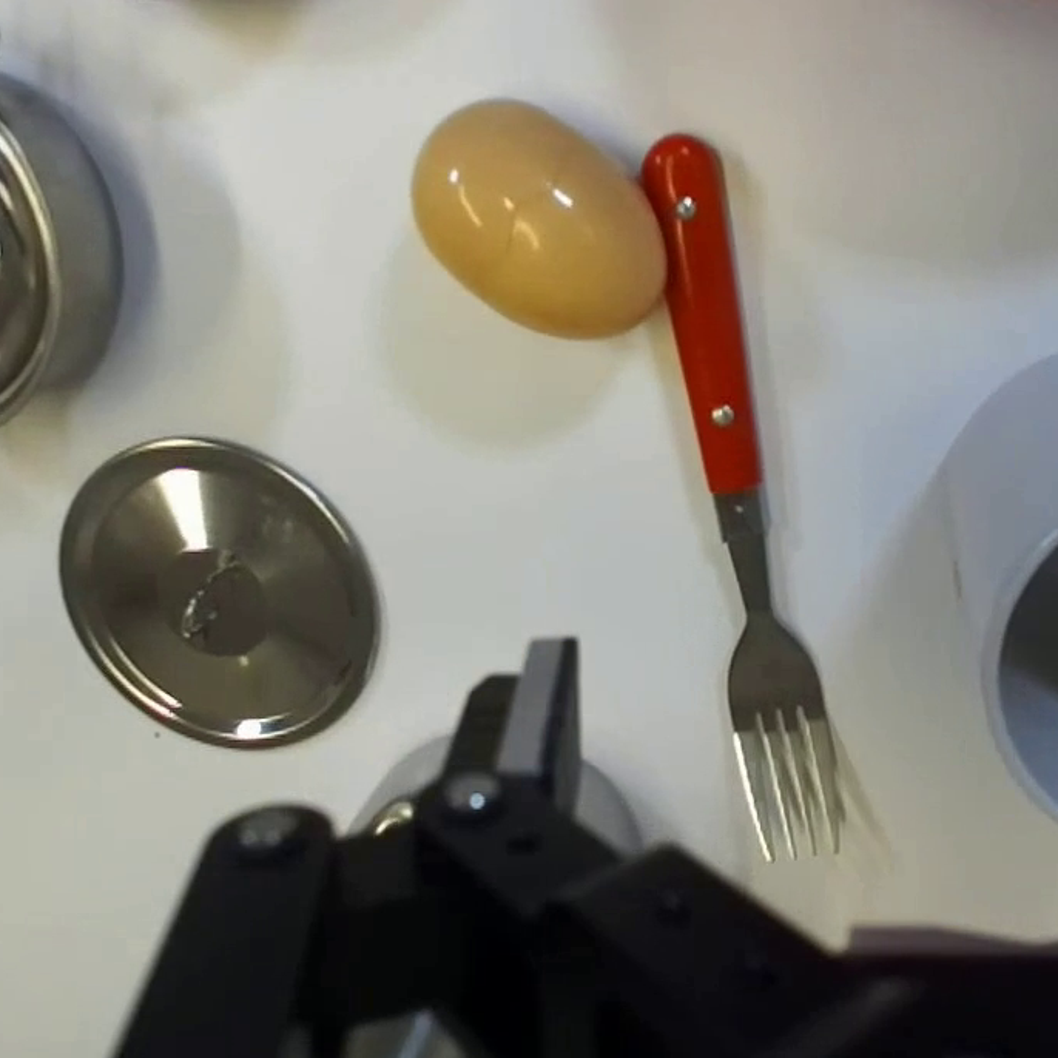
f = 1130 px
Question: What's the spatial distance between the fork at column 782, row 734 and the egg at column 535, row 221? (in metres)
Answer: 0.157

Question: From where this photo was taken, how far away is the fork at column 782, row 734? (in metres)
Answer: 0.322

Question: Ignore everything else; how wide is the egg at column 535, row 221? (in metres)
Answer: 0.042

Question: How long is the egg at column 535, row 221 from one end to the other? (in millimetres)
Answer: 62

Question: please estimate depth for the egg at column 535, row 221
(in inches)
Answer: 9.7

